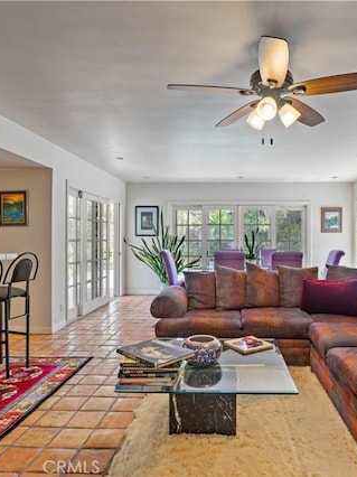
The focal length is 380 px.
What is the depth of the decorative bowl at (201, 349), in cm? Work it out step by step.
Edge pixels: (182, 345), (222, 345)
Physical size ≈ 24.6 cm
Apparent size = 222 - 182 = 40 px
Distance = focal length × physical size / apparent size = 380 × 24.6 / 40 = 233.7 cm
